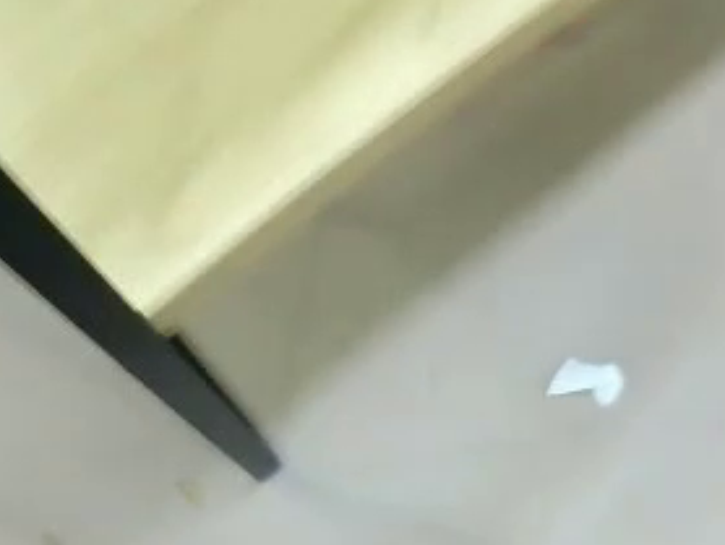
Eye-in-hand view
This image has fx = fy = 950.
camera depth of the spot at (9,45) (inches): 8.7
camera depth of the spot at (655,460) (inches): 13.0
camera depth of the spot at (353,517) (inches): 13.1
camera depth of the spot at (374,382) (inches): 13.8
camera depth of the spot at (473,488) (inches): 13.1
camera depth of the spot at (126,426) (inches): 13.9
depth at the spot at (413,499) (inches): 13.1
